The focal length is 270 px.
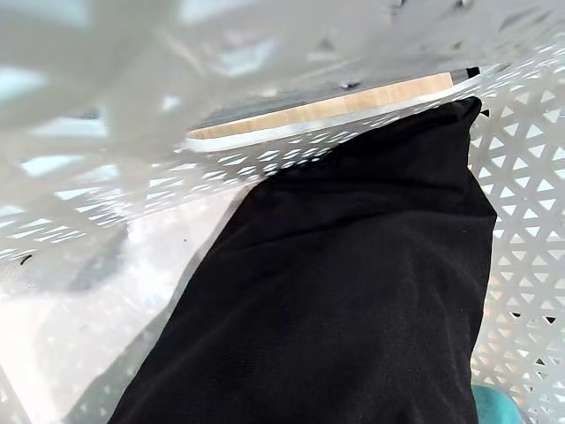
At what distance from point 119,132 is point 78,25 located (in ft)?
0.044

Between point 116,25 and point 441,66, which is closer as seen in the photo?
point 116,25

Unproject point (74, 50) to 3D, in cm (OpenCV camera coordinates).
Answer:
(-1.2, -0.9, 1.5)

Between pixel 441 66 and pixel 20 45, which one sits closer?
pixel 20 45

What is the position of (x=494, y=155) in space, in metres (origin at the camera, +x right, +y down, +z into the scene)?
(0.121, -0.038, 0.159)

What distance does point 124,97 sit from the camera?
22mm

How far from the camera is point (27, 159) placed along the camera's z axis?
0.024 meters

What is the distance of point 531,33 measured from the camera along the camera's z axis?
36 mm

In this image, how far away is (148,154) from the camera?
0.040 m

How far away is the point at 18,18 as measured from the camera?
18 millimetres

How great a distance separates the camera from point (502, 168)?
0.502 feet

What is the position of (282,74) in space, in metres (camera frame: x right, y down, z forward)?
(-0.001, -0.014, 0.025)

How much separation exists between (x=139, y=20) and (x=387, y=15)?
0.077 feet

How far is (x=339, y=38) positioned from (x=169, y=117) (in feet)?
0.061

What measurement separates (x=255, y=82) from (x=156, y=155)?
0.031 meters

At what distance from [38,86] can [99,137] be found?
0.013m

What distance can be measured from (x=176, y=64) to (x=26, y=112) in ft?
0.034

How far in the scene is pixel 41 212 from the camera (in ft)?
0.258

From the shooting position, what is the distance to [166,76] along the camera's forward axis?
0.022m

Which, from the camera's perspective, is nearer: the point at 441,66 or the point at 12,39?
the point at 12,39

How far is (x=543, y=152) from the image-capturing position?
0.519 ft
